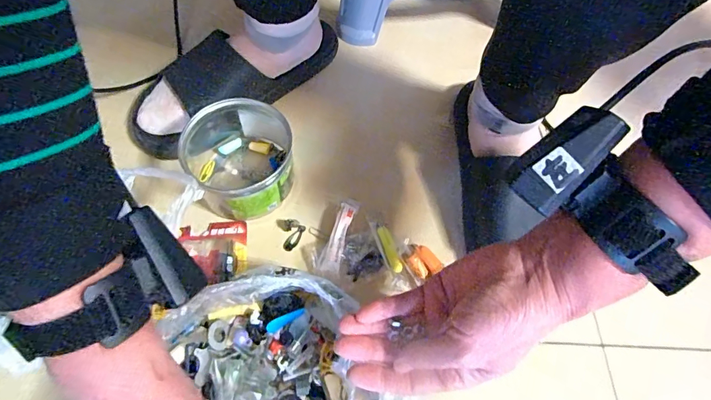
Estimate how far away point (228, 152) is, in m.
0.380
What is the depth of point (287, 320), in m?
0.356
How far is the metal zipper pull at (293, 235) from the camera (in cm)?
41.4
